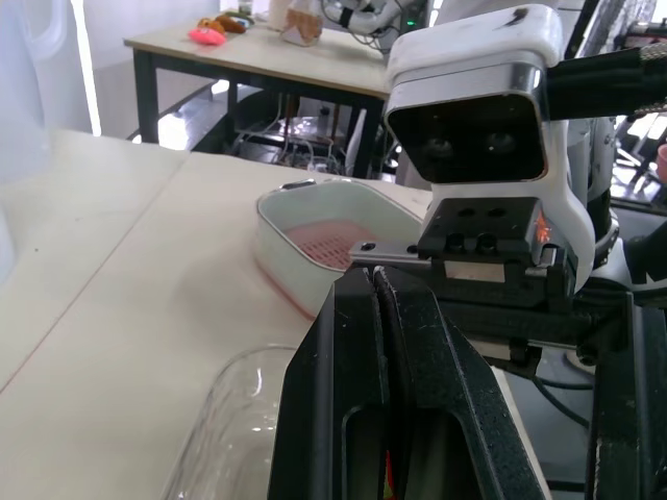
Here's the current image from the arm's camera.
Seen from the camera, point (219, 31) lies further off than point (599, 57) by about 1206 millimetres.
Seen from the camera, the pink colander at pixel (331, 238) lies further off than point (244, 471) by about 202 millimetres.
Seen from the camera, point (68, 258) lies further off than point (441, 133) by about 281 millimetres.
